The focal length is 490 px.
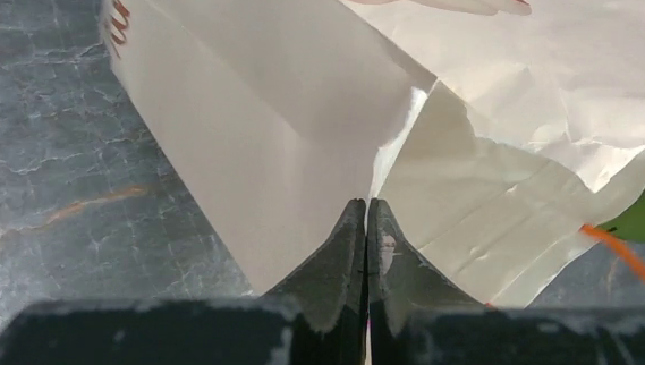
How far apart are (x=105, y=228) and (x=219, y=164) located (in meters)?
0.14

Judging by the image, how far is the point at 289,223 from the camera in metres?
0.18

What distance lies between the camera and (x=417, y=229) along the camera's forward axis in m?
0.21

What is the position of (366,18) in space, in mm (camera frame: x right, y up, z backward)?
(13, 47, -138)

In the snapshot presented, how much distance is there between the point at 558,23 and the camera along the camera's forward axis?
0.559 feet

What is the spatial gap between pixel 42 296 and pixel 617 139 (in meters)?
0.30

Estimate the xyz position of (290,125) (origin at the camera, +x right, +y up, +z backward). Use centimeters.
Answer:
(-1.0, 2.0, -17.0)

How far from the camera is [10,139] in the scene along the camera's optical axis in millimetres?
291

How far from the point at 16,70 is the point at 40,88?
0.049ft

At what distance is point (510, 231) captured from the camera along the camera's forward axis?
231 mm

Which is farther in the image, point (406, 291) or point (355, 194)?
point (355, 194)

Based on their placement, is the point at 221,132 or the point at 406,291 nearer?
the point at 406,291

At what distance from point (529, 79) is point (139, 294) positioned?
26.7 centimetres

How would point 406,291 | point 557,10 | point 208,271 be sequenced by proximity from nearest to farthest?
point 406,291
point 557,10
point 208,271

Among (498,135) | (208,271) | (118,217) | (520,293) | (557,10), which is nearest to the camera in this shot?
(498,135)

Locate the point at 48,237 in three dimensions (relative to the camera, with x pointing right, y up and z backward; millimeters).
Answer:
(-155, -31, -297)

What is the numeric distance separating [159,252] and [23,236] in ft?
0.24

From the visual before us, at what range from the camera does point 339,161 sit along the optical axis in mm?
155

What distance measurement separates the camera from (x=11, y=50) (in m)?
0.29

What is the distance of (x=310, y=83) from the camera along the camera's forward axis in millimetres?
158

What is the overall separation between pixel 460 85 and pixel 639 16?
12.8cm

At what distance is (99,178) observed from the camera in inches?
12.18

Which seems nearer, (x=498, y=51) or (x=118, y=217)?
(x=498, y=51)
